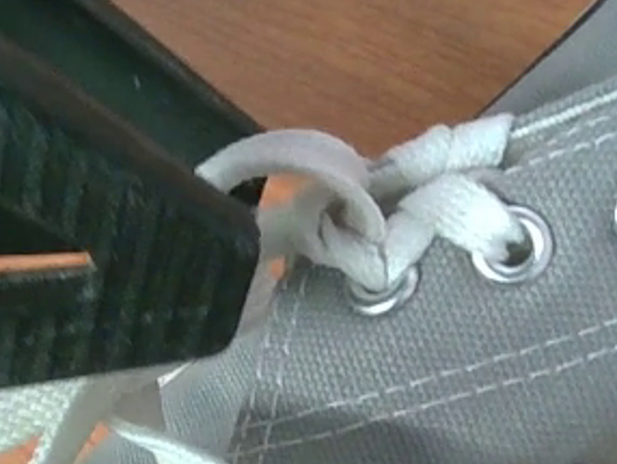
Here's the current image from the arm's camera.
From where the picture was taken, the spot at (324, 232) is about 0.103 m away.
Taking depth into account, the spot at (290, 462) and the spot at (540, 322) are 0.034 m apart.
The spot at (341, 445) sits 0.100 m from the camera.
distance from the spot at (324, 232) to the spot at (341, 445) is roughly 0.026 m
